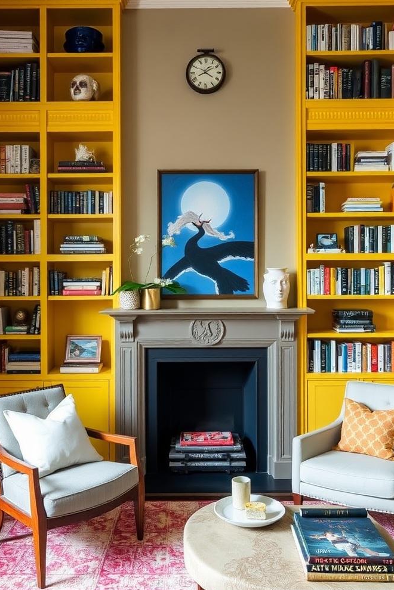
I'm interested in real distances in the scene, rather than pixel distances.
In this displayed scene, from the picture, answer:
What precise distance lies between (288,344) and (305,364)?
197mm

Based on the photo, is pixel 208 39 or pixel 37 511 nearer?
pixel 37 511

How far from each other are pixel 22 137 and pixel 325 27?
225 centimetres

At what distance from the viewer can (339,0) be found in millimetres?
3549

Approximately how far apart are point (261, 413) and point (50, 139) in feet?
7.95

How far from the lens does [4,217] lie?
361 centimetres

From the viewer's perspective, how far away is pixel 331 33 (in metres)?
3.61

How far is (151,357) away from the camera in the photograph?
12.1ft

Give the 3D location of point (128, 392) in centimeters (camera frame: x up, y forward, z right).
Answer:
(-65, 365, -46)

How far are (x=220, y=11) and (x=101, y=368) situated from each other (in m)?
2.67

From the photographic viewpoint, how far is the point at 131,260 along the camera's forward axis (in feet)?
12.5

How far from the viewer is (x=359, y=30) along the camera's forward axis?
11.8 feet

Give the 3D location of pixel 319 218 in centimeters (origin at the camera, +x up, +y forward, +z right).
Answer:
(55, 384, 88)

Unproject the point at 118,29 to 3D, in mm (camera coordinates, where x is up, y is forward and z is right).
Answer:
(1807, 3558, -533)

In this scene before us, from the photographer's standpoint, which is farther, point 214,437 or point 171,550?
point 214,437

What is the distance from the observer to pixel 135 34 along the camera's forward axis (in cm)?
372

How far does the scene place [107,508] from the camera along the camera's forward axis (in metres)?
2.73

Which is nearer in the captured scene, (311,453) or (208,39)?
(311,453)

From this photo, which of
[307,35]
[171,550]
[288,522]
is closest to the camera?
[288,522]

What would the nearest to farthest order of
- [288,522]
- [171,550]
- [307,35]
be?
[288,522], [171,550], [307,35]

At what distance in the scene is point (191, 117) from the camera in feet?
12.3

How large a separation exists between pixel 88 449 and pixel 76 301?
4.14 ft

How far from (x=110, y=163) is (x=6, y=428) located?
197cm
